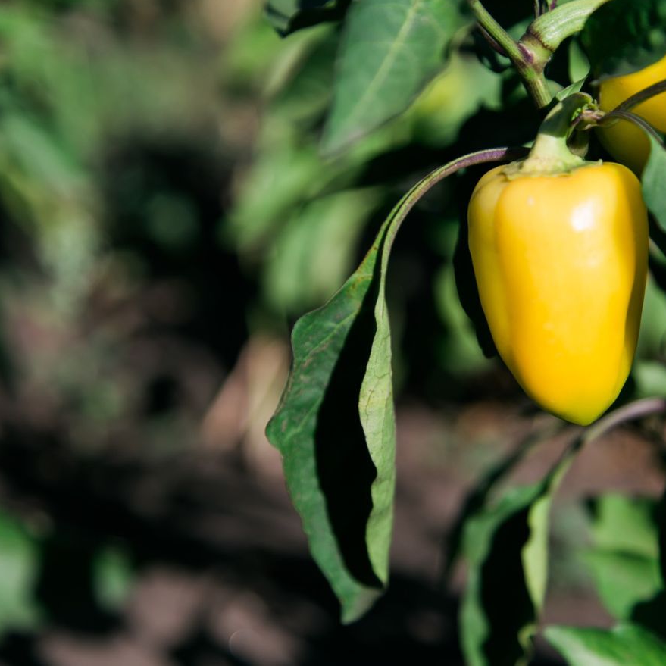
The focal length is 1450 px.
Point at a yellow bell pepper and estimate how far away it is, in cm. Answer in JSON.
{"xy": [561, 278], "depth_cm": 44.4}
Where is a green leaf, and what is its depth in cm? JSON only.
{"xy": [349, 420], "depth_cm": 50.5}
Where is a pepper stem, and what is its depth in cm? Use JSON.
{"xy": [556, 139], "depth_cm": 44.8}
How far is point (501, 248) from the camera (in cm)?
44.9
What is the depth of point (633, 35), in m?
0.428
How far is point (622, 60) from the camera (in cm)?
43.0
